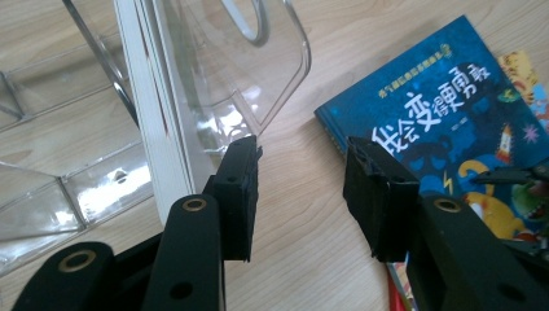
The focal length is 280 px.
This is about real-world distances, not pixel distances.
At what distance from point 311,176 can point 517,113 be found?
0.777ft

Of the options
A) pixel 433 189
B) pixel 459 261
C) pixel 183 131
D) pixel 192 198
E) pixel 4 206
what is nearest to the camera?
pixel 459 261

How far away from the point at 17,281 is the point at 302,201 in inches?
8.90

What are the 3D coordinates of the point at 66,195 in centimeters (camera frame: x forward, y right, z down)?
(22.0, -16.4, 3.1)

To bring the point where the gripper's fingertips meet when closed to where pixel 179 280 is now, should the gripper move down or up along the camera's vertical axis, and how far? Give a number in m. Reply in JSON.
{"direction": "down", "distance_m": 0.021}

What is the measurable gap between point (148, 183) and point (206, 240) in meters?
0.196

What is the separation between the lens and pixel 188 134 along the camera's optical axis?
0.121 m

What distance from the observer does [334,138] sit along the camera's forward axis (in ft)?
0.813

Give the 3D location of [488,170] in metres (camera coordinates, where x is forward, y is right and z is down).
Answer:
(0.273, 0.210, 0.015)

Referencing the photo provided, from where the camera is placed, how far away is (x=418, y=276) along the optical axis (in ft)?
0.234

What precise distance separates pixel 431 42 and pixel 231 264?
0.968ft

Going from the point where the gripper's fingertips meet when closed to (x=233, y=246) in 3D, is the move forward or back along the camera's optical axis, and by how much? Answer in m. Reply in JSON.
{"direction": "back", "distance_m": 0.030}

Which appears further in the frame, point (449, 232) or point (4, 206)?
point (4, 206)

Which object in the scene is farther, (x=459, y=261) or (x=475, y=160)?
(x=475, y=160)

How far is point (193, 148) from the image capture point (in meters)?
0.123

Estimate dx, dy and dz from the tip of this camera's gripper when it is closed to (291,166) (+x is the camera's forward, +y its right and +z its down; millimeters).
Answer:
(152, 7, 8)

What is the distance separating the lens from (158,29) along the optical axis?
0.403ft

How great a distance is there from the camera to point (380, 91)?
0.265 metres

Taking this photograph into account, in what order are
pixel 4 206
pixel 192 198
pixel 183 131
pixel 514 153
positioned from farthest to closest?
pixel 514 153 > pixel 4 206 > pixel 183 131 > pixel 192 198

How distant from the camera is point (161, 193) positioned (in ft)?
0.366

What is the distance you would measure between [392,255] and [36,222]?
25.3 cm

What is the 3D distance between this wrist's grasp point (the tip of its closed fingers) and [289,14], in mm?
67

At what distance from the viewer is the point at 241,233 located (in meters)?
0.081

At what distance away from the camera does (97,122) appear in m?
0.234

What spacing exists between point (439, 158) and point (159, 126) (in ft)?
0.836

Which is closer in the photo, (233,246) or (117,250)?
(233,246)

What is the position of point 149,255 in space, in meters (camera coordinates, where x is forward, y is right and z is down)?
(0.069, -0.031, 0.025)
